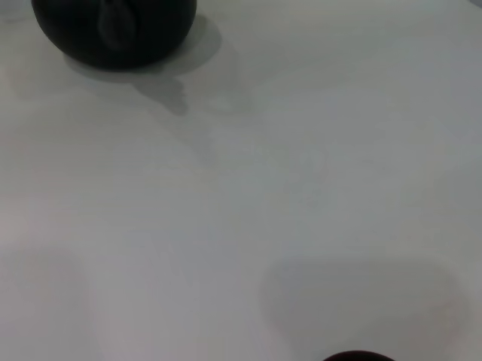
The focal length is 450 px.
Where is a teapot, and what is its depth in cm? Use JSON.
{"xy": [114, 31], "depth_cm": 30.9}
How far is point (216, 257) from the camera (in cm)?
24.3
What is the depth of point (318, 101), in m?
0.33
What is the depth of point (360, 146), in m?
0.30
